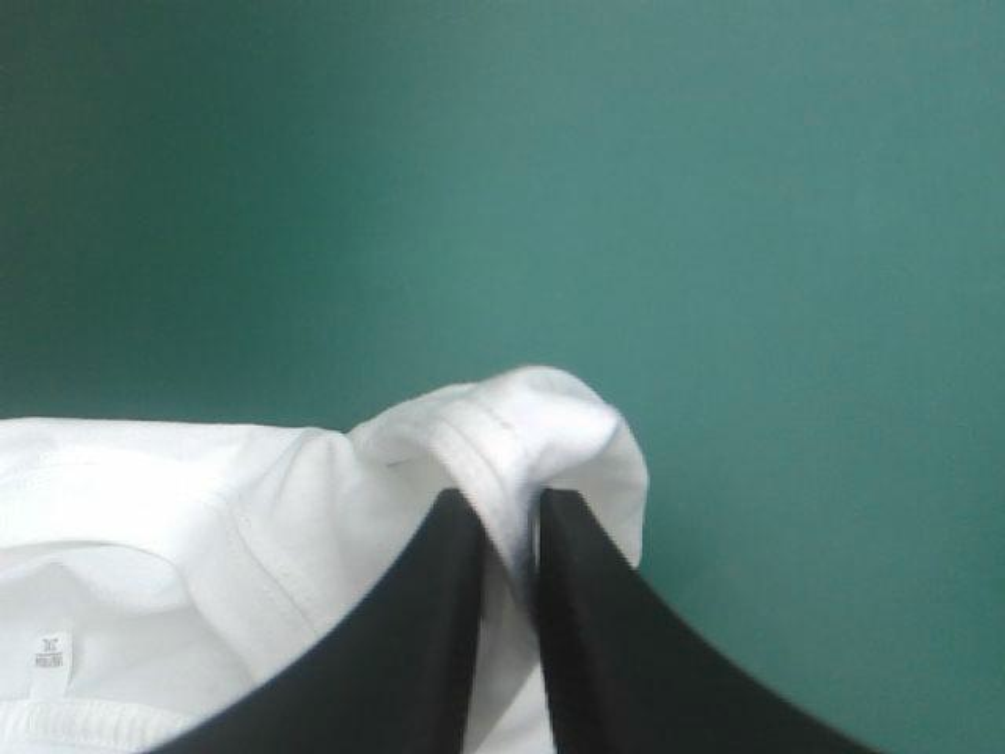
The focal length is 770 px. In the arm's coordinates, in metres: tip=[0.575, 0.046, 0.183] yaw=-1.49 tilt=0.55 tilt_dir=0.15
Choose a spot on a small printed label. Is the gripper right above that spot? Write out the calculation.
Small printed label: at (51, 657)
Where the gripper would land: (509, 544)
Offset right in the image ≈ -0.113 m
Offset up in the image ≈ -0.033 m
Image right, in the arm's axes = (cos(yaw), sin(yaw)) = (cos(-1.49), sin(-1.49)) = (0.081, -0.997)
Image up, in the arm's axes = (-sin(yaw), cos(yaw)) = (0.997, 0.081)
Move = offset right × image right + offset up × image up = -0.113 × (0.081, -0.997) + (-0.033) × (0.997, 0.081) = (-0.042, 0.110) m
Goal = tip + move = (0.575, 0.046) + (-0.042, 0.110) = (0.533, 0.156) m
Distance to move = √((-0.042)² + 0.110²) = 0.118 m
Lined up (within 0.02 m)? 0.118 ≥ 0.02, so no
